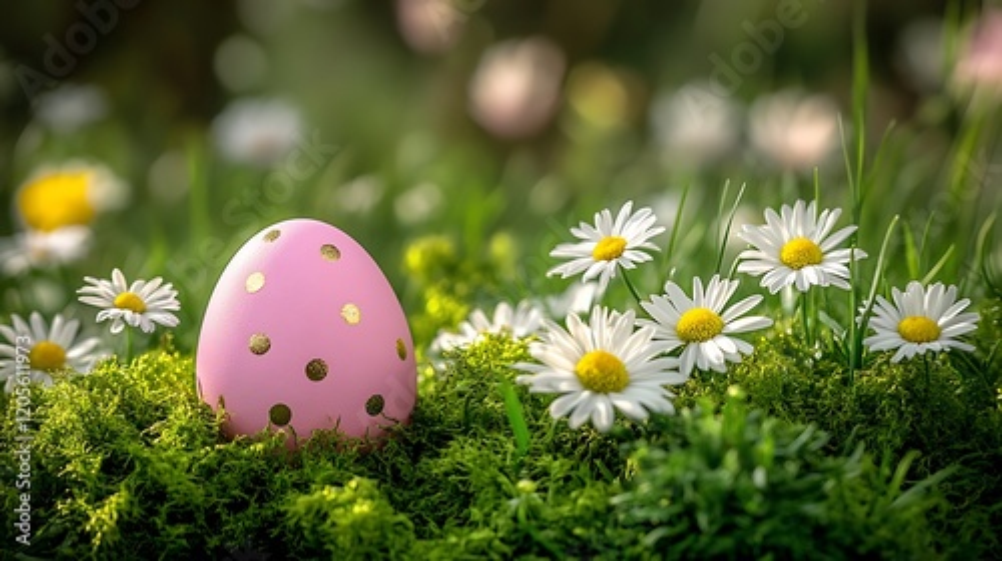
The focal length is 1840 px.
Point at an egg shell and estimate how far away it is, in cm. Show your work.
Location: (305, 337)
Edges: (229, 263), (395, 423)
Apparent size = sqrt((395 - 229)**2 + (423 - 263)**2) = 231 px
Actual size ~ 4.4 cm
Depth = focal length * actual size / apparent size = 1840 * 4.4 / 231 = 35.0 cm
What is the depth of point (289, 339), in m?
0.35
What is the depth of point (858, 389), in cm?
35.5
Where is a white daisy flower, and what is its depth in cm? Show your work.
Location: (602, 369)
Edges: (518, 363), (684, 381)
Apparent size = sqrt((684 - 518)**2 + (381 - 363)**2) = 167 px
Actual size ~ 3.0 cm
Depth = focal length * actual size / apparent size = 1840 * 3.0 / 167 = 33.1 cm
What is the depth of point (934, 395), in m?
0.35
